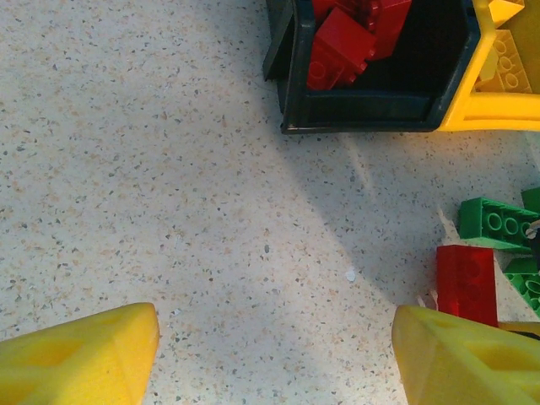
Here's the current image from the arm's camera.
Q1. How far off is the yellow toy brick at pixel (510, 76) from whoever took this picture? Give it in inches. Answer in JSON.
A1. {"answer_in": 11.0}

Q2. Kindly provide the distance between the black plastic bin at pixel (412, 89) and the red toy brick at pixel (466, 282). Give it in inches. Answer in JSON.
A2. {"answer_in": 5.7}

